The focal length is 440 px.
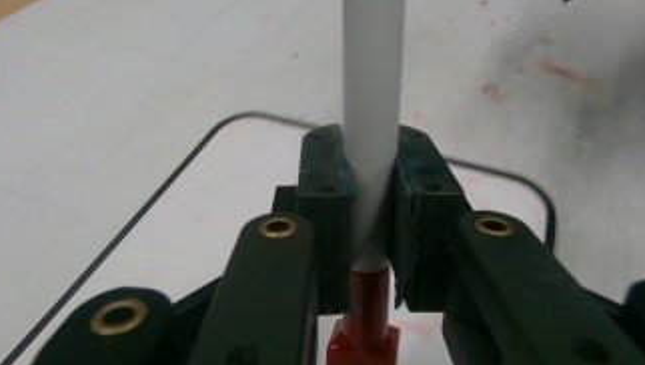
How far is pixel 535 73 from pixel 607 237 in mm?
113

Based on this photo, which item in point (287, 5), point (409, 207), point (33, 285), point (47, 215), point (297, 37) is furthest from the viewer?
point (287, 5)

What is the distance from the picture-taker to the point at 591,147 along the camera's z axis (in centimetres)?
20.0

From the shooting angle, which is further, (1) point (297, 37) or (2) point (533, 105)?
(1) point (297, 37)

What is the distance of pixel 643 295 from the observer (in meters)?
0.06

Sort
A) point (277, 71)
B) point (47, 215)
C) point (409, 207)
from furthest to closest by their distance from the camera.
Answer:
point (277, 71)
point (47, 215)
point (409, 207)

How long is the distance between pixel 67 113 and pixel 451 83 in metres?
0.21

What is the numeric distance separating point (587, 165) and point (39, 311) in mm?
234

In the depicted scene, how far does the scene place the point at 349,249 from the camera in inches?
3.06

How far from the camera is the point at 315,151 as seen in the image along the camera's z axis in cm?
9.2

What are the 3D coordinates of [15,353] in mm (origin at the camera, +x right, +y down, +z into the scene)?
(-105, 58, 150)

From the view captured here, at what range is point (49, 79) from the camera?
0.27 meters

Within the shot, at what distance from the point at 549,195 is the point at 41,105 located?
271 millimetres

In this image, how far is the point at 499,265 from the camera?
0.06 metres

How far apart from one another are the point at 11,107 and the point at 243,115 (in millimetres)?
139

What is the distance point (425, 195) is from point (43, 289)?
0.16 m

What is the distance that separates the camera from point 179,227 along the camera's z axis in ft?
0.59

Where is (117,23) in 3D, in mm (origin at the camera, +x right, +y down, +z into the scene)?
(-145, -113, 315)

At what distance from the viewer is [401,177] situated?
8.3cm

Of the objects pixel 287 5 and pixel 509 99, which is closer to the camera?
pixel 509 99

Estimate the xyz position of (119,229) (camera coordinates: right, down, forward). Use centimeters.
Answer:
(-8.6, 2.0, 18.7)

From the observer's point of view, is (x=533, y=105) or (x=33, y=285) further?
(x=533, y=105)

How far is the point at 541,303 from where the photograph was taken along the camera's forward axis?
2.06 inches
